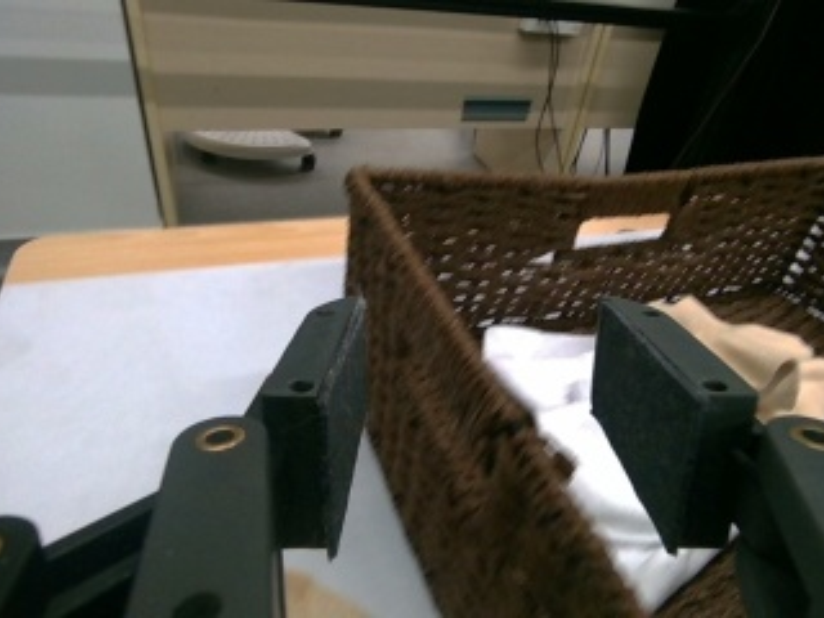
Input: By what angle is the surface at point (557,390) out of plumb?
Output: Approximately 79°.
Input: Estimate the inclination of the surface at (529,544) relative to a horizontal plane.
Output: Approximately 87°.
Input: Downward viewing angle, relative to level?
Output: Approximately 35°.
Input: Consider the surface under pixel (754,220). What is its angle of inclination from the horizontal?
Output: Approximately 85°.
